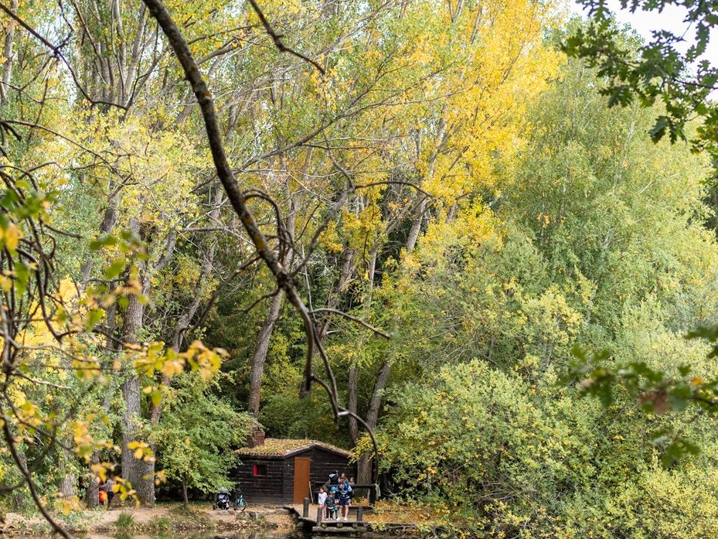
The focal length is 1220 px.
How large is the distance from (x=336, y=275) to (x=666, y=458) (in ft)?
105

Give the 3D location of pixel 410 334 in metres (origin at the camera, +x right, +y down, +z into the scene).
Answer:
(1.22, 1.53, 28.55)

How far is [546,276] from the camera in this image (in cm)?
2787

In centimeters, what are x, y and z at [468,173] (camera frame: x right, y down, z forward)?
(277, -240, 3082)

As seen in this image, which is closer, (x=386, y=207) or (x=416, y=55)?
(x=416, y=55)

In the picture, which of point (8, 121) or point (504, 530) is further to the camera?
point (504, 530)

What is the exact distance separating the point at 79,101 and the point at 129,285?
17.2 meters

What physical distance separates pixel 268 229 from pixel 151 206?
5497mm

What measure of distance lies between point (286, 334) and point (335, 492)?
9.49 meters

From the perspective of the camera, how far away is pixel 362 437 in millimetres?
28257

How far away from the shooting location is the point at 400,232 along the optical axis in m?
37.2

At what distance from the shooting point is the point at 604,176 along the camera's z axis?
28.7 meters

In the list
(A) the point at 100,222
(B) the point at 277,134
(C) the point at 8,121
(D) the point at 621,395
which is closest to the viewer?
(D) the point at 621,395

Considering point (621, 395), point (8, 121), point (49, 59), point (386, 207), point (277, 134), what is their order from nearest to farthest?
point (621, 395), point (8, 121), point (49, 59), point (277, 134), point (386, 207)

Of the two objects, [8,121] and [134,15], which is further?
[134,15]

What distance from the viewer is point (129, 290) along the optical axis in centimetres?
316

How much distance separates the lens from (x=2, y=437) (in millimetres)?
3646

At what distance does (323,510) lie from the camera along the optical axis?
2752 cm

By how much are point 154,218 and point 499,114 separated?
10.4m

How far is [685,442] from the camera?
2.71 metres

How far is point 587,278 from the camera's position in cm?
2801

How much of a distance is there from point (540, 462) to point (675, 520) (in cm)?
307

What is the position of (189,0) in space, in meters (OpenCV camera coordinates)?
(-3.10, -4.94, 23.17)
